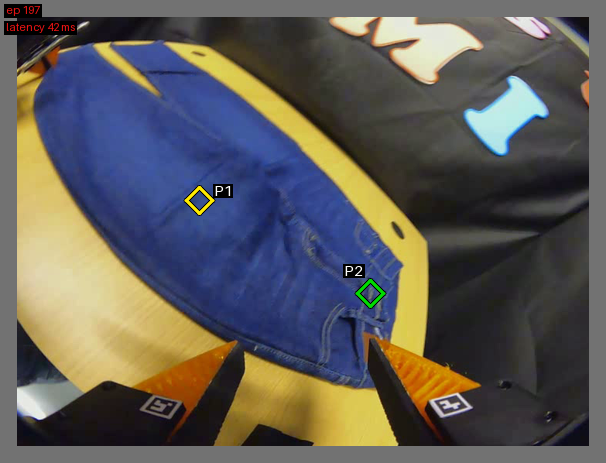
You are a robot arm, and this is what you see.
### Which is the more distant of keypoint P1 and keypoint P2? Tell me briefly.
Looks like keypoint P2.

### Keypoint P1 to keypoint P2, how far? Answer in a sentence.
They're about 25.1 cm apart.

